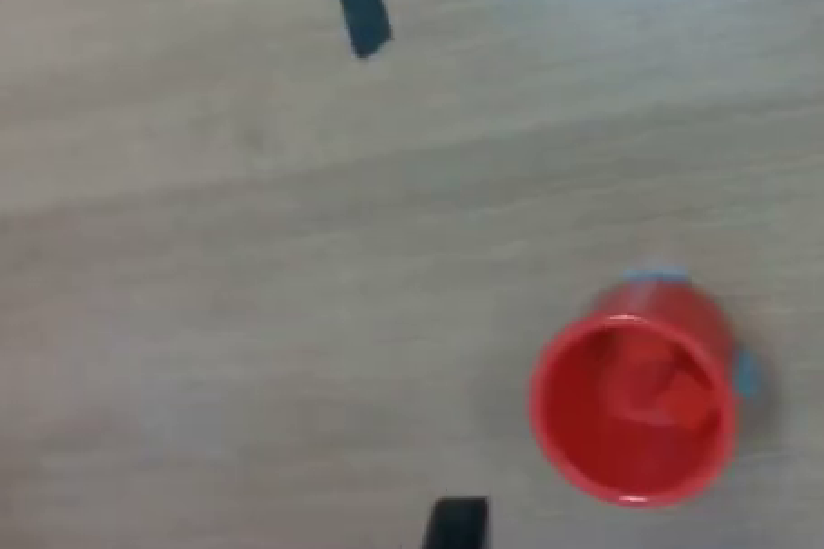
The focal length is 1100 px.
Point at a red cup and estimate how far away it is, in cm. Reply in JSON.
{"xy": [634, 401], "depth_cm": 57.7}
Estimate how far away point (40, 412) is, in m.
0.680
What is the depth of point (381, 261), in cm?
60.0
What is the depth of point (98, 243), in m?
0.641
